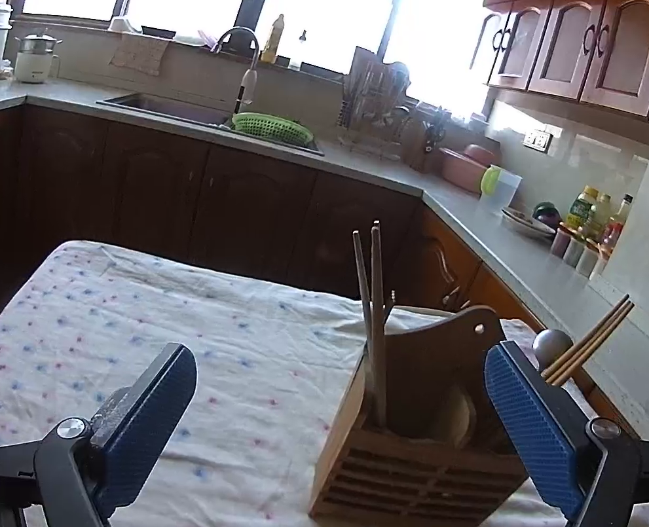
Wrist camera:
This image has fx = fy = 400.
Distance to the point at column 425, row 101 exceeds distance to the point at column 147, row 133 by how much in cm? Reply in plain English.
74.5 cm.
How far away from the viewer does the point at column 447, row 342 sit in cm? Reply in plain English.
Looks like 26.9 cm.
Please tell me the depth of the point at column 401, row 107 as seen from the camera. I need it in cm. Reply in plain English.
Close to 149.5 cm.
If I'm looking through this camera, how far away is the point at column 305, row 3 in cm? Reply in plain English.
Approximately 162.2 cm.
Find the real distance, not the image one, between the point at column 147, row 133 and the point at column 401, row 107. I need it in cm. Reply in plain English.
Looks like 95.8 cm.
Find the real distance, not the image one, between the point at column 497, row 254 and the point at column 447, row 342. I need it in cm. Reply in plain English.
About 69.5 cm, straight-line.
